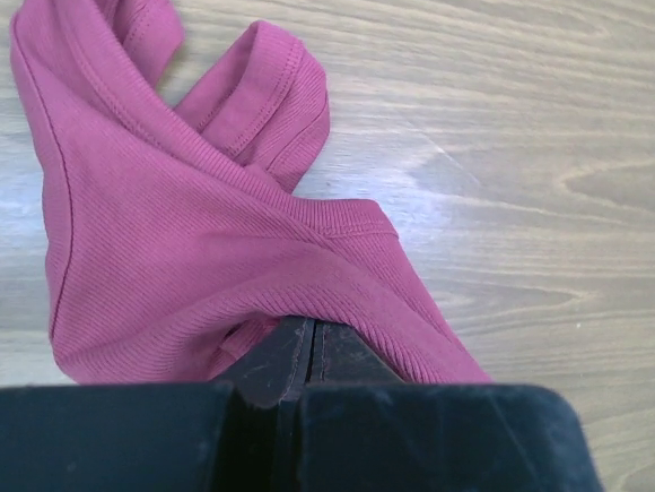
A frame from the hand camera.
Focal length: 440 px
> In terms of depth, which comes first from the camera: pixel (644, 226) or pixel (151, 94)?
Pixel (151, 94)
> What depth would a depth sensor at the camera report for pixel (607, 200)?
0.282 m
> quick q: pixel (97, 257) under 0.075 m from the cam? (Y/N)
N
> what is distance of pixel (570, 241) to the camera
0.277 m
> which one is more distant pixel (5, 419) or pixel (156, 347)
Pixel (156, 347)
